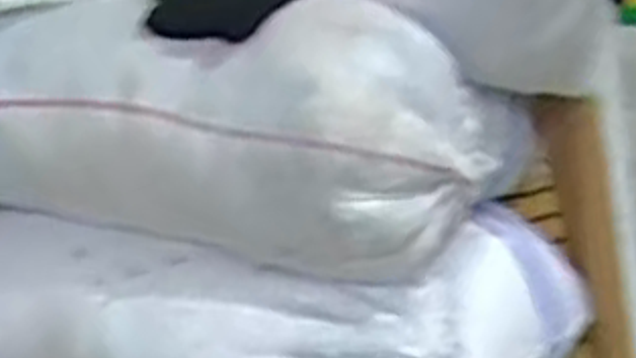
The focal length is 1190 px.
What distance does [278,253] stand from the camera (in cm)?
174.0

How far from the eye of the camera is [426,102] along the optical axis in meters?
1.697

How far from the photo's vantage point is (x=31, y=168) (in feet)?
6.055

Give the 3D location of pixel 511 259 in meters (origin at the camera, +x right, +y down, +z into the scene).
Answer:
(0.362, 0.152, 2.205)

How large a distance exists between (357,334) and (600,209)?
1.260 meters

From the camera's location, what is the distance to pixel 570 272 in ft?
8.011

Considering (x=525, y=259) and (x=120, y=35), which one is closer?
(x=120, y=35)

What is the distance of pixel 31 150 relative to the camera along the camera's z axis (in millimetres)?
1829

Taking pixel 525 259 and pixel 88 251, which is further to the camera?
pixel 525 259

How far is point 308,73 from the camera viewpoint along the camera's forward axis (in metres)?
1.729

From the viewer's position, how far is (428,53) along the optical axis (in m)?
1.689

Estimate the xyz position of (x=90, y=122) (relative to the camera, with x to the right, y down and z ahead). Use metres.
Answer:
(-0.326, -0.081, 1.723)

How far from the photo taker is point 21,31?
6.284ft

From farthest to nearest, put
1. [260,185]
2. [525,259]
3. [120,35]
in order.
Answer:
[525,259] > [120,35] > [260,185]

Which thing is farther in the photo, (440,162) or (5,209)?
(5,209)

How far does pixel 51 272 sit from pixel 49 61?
0.334 m

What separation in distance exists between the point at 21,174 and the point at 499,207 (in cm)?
91.9

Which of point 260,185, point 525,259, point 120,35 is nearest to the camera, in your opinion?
point 260,185

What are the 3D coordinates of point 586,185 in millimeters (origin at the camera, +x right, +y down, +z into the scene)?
(611, 13, 2676)

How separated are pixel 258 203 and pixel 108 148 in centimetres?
23.2

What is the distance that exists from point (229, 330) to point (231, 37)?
43.2 centimetres

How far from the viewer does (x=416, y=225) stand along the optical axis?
173.1 centimetres

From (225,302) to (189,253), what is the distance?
91mm
